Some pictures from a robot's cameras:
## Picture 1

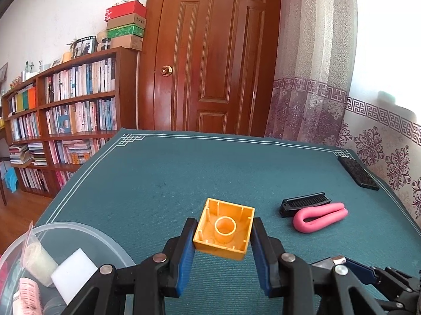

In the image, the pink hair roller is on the right.
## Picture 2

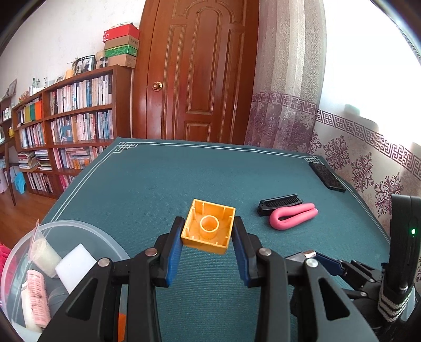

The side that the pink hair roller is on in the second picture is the right.
